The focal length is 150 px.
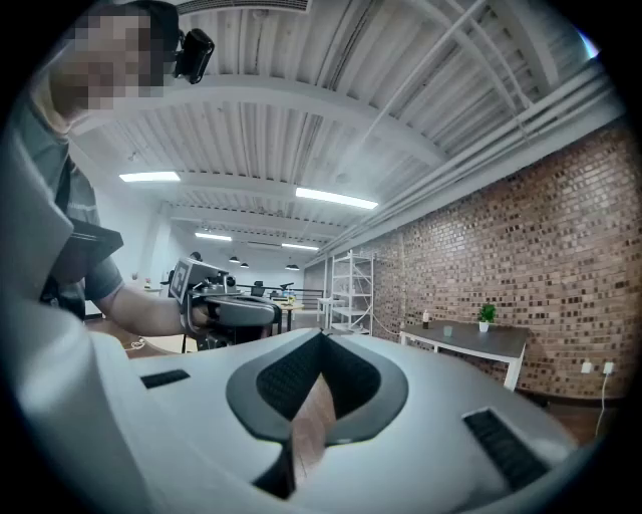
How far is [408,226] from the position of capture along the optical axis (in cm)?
244.7

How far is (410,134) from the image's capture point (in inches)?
49.14

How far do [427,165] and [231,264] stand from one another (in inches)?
218.41

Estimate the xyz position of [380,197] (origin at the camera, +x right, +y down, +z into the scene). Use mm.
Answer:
(1191, -1115, 2766)

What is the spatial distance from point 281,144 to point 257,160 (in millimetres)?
513

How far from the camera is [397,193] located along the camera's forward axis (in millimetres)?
2552

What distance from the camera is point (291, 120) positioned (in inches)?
53.50

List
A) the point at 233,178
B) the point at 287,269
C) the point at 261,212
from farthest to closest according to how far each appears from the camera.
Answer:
the point at 287,269
the point at 261,212
the point at 233,178

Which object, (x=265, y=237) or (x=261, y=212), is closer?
(x=261, y=212)

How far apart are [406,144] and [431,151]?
379mm

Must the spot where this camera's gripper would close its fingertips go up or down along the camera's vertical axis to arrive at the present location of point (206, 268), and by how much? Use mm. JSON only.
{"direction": "up", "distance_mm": 27}

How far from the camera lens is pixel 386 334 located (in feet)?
8.64

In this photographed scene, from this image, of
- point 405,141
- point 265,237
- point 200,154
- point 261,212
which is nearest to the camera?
point 405,141

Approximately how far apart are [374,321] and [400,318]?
79.2 cm

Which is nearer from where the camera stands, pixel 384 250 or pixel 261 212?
pixel 384 250

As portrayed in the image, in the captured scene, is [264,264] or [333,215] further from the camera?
[264,264]

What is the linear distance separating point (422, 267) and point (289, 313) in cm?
270.1

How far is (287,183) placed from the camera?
2511 millimetres

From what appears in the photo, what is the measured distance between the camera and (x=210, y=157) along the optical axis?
1.78 m

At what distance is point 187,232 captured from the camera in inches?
155.51

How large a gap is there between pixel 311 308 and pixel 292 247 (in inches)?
90.19

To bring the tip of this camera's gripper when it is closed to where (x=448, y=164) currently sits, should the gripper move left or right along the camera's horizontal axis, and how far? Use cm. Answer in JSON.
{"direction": "right", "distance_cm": 146.2}

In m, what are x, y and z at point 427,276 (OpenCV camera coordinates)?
(1.628, 0.347, 1.996)

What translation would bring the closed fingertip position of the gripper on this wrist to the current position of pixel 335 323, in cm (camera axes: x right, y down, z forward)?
(39.2, 172.9, 351.6)

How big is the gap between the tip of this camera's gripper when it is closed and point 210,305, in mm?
176

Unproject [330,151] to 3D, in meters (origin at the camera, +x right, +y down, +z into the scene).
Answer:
(0.136, -1.381, 1.802)

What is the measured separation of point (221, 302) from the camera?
7.22 inches
